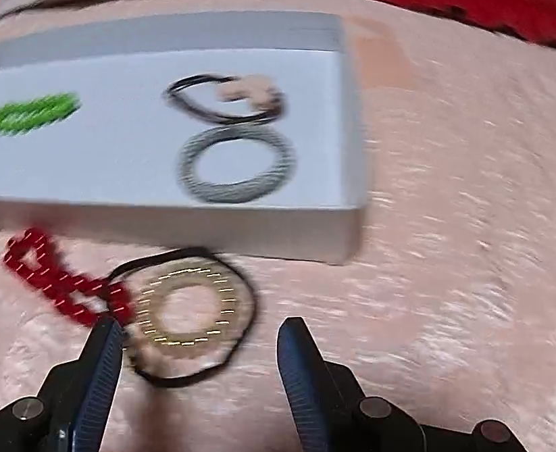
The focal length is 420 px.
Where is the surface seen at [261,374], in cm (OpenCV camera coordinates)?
(-0.5, 5.3, 14.3)

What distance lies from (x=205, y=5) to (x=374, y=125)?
0.26 meters

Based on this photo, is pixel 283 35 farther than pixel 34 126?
Yes

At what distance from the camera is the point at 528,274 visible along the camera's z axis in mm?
171

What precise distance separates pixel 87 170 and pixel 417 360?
0.639ft

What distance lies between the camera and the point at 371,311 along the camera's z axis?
6.35 inches

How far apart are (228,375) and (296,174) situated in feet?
0.36

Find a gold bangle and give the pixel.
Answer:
[188, 311]

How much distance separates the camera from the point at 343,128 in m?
0.23

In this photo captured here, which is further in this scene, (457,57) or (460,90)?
(457,57)

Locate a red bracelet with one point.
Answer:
(60, 276)

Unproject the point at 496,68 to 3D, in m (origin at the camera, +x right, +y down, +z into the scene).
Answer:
(0.195, -0.131, 0.306)

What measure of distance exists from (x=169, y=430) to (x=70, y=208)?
102 millimetres

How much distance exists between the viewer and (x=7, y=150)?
234mm

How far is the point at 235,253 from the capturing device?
0.586 feet

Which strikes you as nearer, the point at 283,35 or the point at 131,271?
the point at 131,271

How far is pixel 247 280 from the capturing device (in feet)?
0.56

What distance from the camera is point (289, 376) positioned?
0.10m

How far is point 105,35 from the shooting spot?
0.31m
